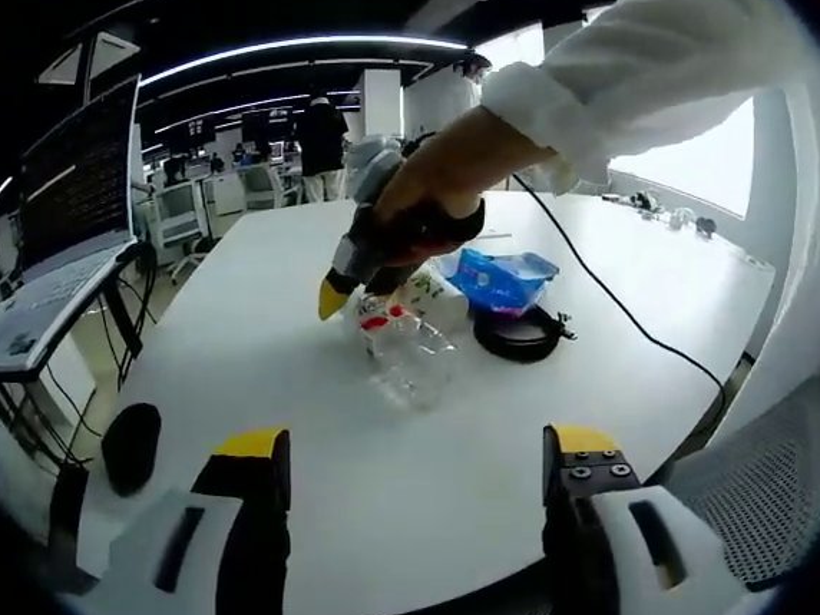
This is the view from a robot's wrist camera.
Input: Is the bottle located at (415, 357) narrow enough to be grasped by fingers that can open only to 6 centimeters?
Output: No.
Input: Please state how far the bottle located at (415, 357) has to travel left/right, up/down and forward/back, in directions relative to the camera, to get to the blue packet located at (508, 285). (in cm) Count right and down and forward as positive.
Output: +11.9, -6.8, +10.9
